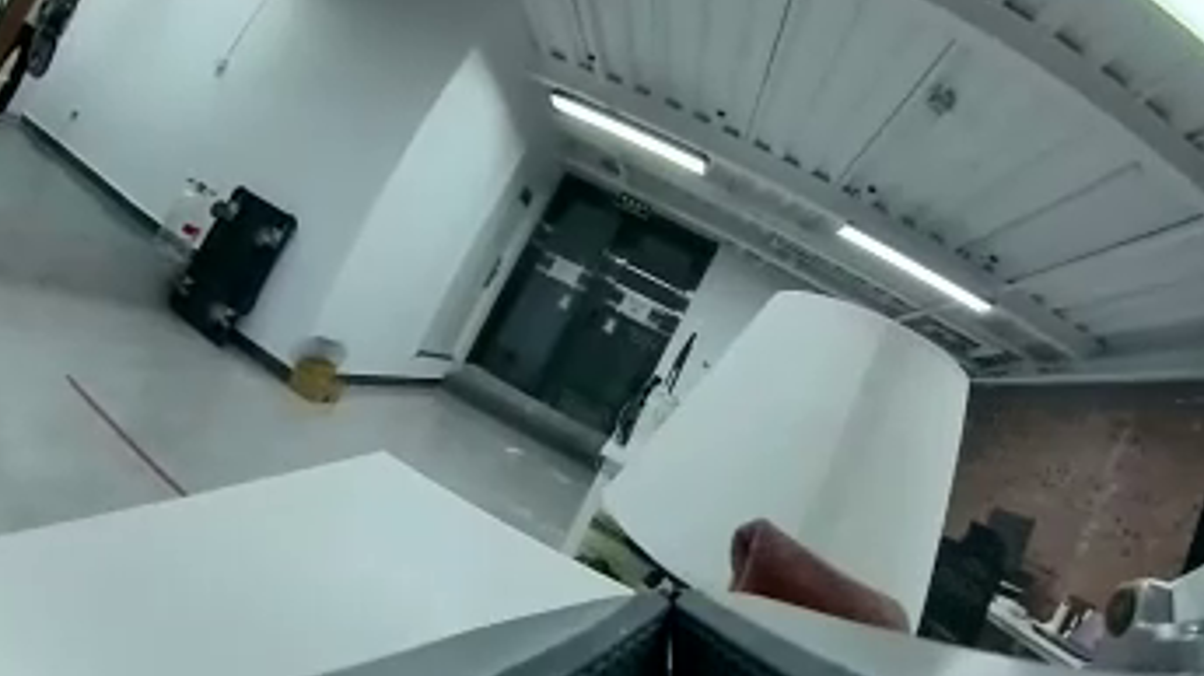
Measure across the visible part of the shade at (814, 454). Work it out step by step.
Physical size ≈ 15.7 cm
Edge pixels: (667, 420), (949, 487)
Apparent size = sqrt((949 - 667)^2 + (487 - 420)^2) = 290 px
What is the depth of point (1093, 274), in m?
2.729
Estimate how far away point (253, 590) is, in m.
0.322
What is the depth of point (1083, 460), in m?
3.043
